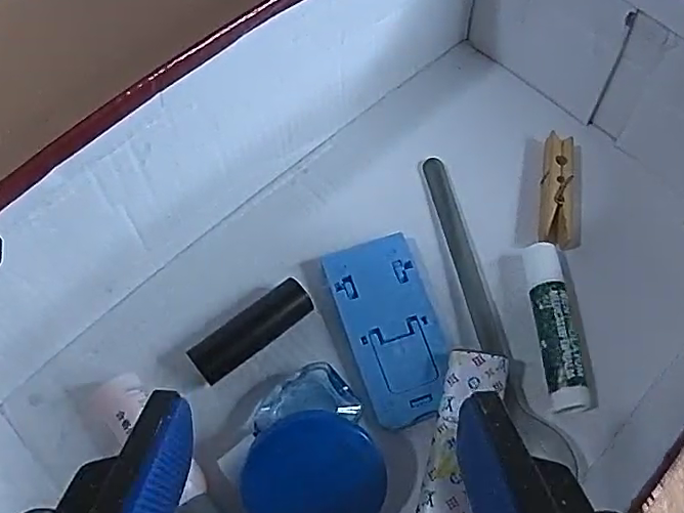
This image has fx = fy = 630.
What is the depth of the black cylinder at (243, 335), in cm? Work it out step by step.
Real span ≈ 5.3 cm
Edge pixels: (197, 370), (306, 290)
Apparent span = √((306 − 197)² + (370 − 290)²) = 135 px
Depth = focal length × real span / apparent span = 630 × 5.3 / 135 = 24.7 cm
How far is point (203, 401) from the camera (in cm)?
23.9
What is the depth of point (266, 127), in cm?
25.7
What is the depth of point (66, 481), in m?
0.22
